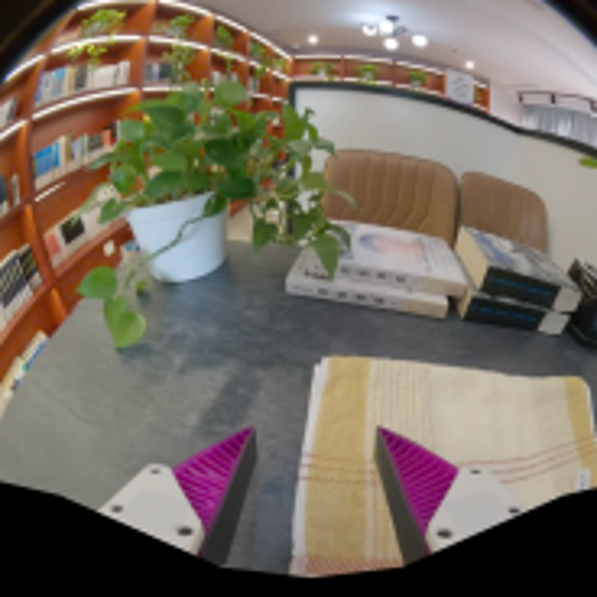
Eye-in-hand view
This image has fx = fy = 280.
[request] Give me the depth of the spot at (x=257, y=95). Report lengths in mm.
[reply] It's roughly 2812mm from the lens.
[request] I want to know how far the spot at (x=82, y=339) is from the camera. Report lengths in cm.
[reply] I'd say 31cm.
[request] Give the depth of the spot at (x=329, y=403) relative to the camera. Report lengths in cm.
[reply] Roughly 22cm from the viewpoint.
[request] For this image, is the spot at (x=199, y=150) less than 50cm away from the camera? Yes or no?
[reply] yes
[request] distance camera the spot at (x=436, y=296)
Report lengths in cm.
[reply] The spot at (x=436, y=296) sits about 33cm away.
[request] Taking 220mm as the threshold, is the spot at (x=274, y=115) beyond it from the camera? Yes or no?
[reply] yes
